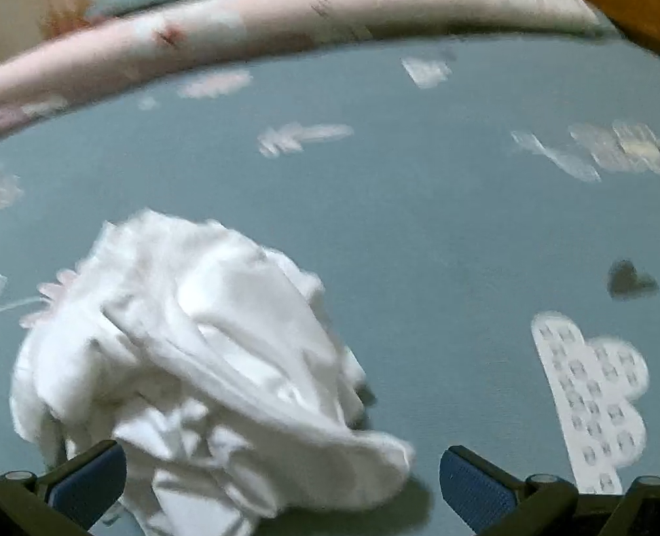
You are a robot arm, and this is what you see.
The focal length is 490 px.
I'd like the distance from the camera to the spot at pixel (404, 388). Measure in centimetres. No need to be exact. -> 27 cm.
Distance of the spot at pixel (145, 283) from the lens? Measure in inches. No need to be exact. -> 8 in.
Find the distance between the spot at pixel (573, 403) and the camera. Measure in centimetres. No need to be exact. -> 24 cm.
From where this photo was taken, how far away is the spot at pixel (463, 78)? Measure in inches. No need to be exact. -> 27 in.
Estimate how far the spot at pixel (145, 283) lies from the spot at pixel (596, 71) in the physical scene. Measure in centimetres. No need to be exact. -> 79 cm.
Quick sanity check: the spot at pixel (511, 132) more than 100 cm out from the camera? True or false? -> False.
